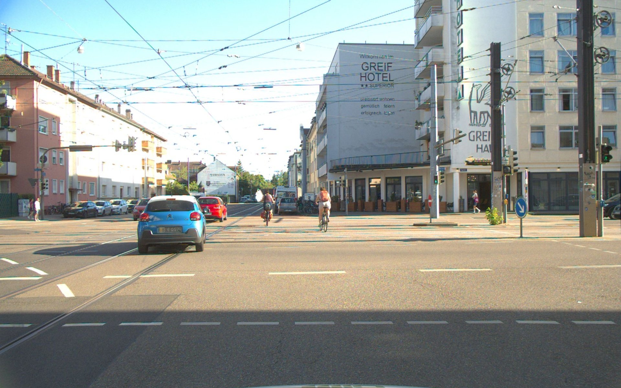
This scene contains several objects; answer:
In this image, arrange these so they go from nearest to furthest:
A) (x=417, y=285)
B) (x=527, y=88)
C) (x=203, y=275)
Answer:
(x=417, y=285)
(x=203, y=275)
(x=527, y=88)

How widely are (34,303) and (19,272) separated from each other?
3592 millimetres

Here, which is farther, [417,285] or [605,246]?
[605,246]

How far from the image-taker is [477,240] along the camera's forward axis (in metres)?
16.1

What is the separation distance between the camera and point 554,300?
7462mm

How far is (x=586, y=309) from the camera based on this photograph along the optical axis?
691cm

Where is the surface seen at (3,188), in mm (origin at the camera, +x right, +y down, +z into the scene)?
(-28063, -203, 46966)

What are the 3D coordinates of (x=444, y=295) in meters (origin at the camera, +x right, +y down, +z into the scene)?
(1.92, 1.48, 7.76)

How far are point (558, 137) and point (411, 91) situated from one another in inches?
634

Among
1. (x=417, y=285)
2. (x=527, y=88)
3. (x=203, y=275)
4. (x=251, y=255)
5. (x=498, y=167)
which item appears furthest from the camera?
(x=527, y=88)

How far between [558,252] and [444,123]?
31871 mm

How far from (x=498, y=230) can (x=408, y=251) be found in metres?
8.16

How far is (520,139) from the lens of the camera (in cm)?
4083

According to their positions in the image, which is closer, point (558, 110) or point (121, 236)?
point (121, 236)

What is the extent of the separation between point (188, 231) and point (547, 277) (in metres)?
8.28

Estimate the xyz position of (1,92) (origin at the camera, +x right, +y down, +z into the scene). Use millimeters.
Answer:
(-28238, -8392, 46929)

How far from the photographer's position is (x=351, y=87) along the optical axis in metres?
52.2

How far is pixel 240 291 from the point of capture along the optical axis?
26.8 ft

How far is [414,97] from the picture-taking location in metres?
52.9

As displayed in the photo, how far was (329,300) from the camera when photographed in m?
7.39

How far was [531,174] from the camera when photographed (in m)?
41.4

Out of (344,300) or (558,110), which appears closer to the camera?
(344,300)

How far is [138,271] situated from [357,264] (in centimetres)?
448
